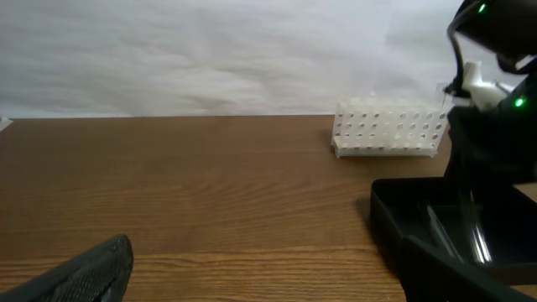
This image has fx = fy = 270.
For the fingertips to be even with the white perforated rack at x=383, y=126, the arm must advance 36.3 cm.
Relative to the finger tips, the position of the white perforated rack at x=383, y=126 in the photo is higher.
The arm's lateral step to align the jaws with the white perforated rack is 19.2 cm right.
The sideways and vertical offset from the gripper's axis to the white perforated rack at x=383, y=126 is 19.2 cm right and 8.9 cm down.
